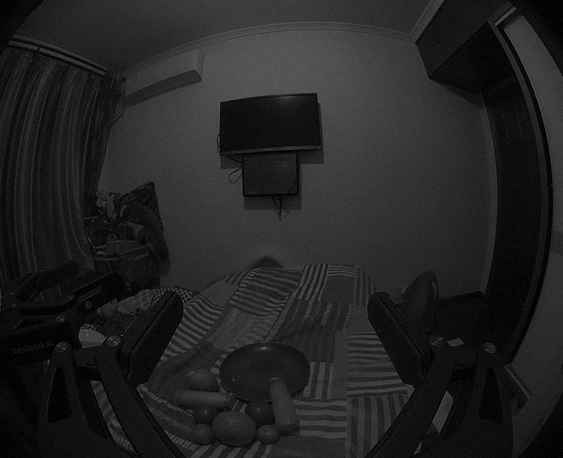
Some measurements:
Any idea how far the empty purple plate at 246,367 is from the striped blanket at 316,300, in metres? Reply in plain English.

Just about 0.367 meters.

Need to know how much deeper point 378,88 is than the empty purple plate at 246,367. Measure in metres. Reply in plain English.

About 0.933 meters further away.

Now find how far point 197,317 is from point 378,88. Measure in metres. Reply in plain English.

approx 1.882 meters

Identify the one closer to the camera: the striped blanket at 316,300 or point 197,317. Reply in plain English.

Looks like point 197,317.

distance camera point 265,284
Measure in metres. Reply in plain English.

0.800 meters, roughly.

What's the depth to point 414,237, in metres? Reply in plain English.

About 1.486 meters.

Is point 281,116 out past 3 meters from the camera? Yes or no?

no

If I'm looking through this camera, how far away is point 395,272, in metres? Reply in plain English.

Roughly 1.542 meters.

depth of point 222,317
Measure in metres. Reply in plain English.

I'd estimate 0.632 meters.

